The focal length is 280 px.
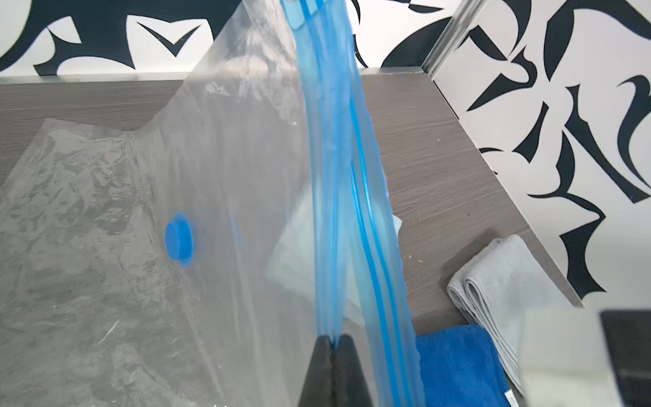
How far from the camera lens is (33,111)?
36.7 cm

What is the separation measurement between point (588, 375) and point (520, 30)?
67.9 cm

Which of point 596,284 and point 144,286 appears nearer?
point 144,286

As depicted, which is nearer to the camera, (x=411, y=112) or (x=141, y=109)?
(x=141, y=109)

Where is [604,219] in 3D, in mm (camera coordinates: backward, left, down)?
(-495, -493, 27)

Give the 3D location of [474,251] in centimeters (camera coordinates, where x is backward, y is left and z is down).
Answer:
(-48.5, -25.5, 7.6)

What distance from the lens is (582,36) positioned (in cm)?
46.5

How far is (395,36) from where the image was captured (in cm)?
61.8

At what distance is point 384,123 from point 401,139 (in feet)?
0.153

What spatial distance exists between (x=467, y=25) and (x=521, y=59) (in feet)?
0.486

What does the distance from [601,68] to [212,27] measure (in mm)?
641

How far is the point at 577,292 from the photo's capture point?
0.556m

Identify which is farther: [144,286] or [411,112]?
[411,112]

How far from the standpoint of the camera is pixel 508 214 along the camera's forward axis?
555mm

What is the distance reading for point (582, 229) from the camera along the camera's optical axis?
0.526 m

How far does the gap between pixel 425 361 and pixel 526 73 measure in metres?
0.546

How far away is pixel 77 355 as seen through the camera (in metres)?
0.272

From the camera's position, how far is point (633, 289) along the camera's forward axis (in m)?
0.481

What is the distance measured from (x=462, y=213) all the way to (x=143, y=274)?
499 mm

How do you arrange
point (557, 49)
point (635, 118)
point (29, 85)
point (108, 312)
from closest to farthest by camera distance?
point (108, 312) < point (29, 85) < point (635, 118) < point (557, 49)

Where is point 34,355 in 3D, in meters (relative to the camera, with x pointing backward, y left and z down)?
(-0.265, 0.264, 0.129)

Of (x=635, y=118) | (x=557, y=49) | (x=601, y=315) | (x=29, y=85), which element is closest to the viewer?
(x=601, y=315)

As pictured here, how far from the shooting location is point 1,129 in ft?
1.131
